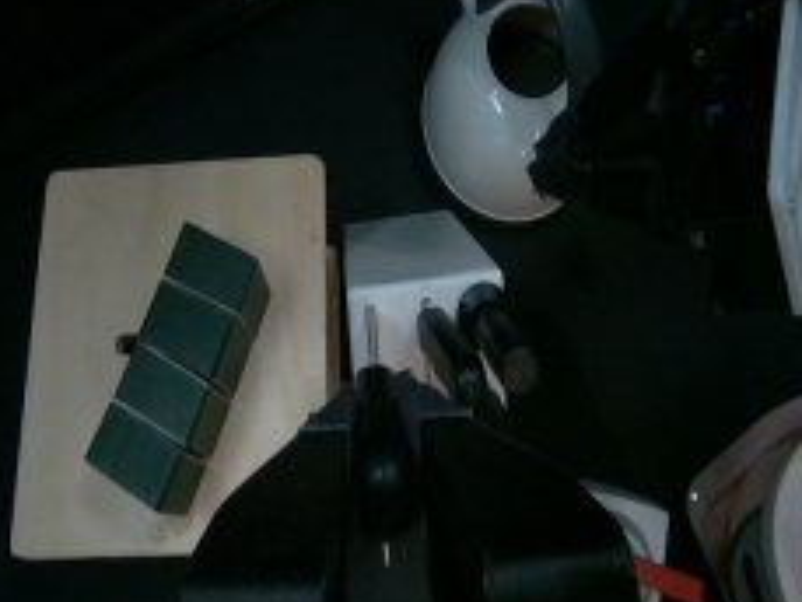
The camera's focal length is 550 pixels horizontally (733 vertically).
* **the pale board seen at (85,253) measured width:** 144 mm
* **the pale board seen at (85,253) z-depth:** 274 mm
